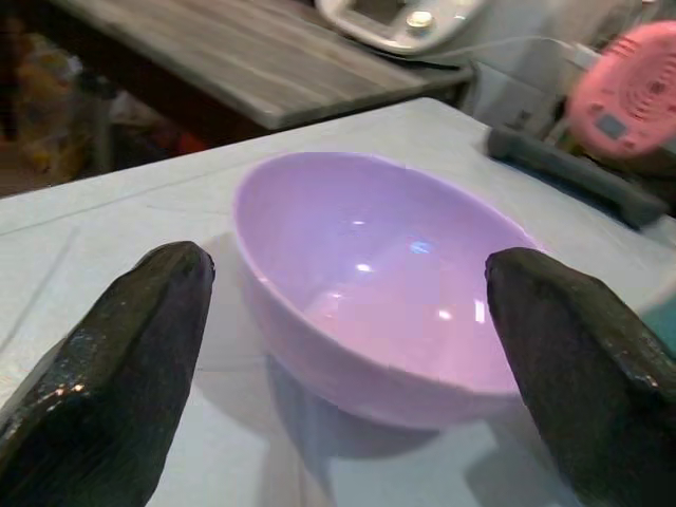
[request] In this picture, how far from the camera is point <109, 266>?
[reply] 200 mm
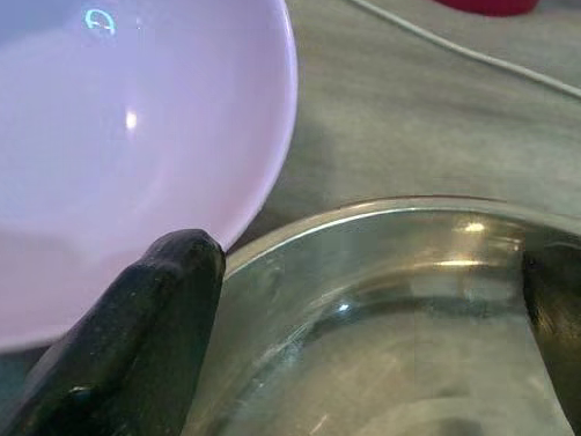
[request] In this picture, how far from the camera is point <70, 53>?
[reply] 170 mm
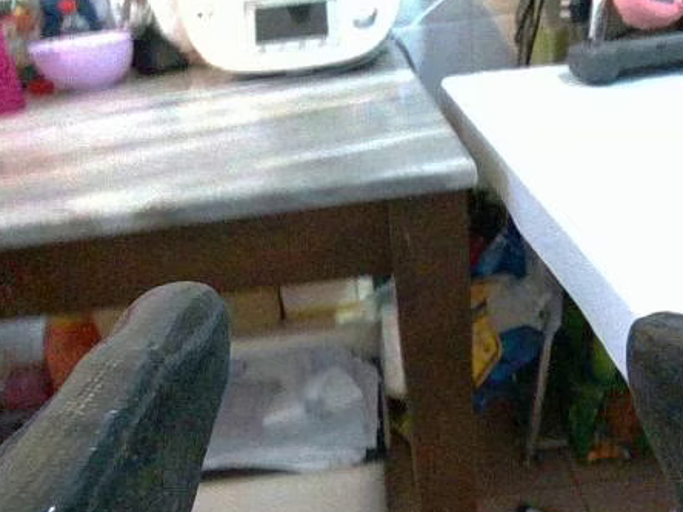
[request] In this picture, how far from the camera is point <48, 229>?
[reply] 428 mm
